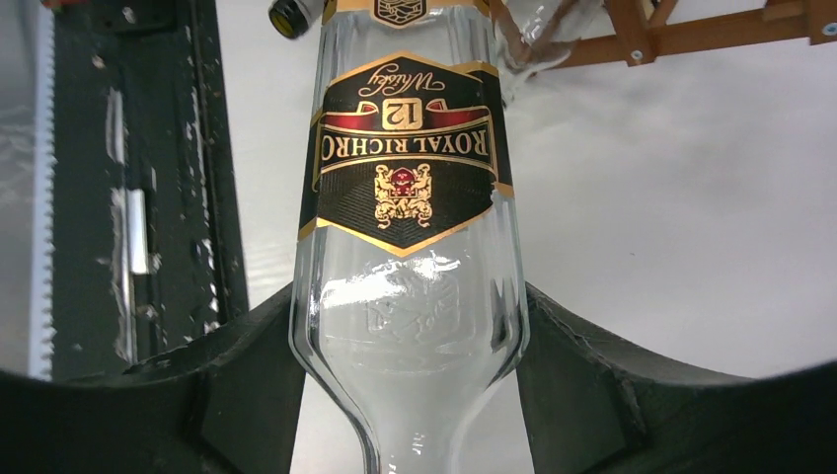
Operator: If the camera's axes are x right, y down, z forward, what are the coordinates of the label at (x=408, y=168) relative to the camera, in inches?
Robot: (-0.1, -0.8, 4.8)
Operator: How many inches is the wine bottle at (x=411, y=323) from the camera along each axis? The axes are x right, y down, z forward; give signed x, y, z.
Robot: (-0.1, 0.8, 4.3)
